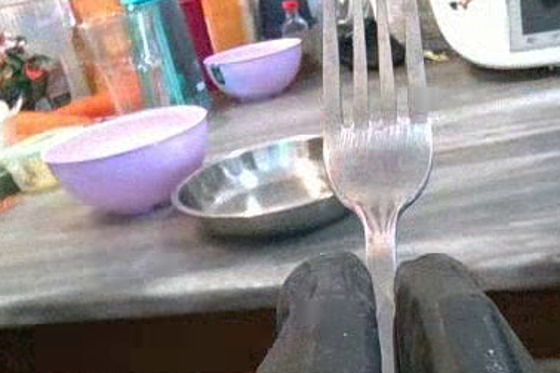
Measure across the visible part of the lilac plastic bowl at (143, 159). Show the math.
Actual span ≈ 11.4 cm
Edge pixels: (65, 186), (204, 140)
Span in the image = √((204 - 65)² + (186 - 140)²) = 146 px
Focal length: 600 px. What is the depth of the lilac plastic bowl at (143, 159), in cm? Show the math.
Depth = focal length · actual span / span in the image = 600 · 11.4 / 146 = 46.8 cm
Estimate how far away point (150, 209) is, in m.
0.489
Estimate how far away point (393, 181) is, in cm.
12.3
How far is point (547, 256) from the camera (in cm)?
30.9
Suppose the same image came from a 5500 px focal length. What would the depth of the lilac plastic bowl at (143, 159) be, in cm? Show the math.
Depth = focal length · actual span / span in the image = 5500 · 11.4 / 146 = 429.5 cm
